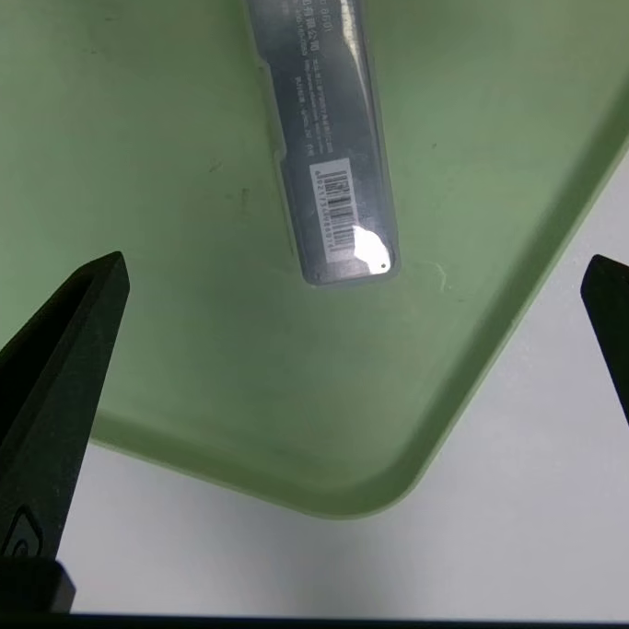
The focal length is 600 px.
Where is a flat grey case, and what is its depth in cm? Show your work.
Pixel: (333, 133)
Edge pixels: (277, 127), (376, 112)
Size in pixels = √((376 - 277)² + (127 - 112)²) = 100 px
True size ≈ 3.1 cm
Distance = focal length · true size / size in pixels = 600 · 3.1 / 100 = 18.6 cm
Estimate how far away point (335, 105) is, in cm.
18.4
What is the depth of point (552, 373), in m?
0.243
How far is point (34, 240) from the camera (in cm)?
21.7
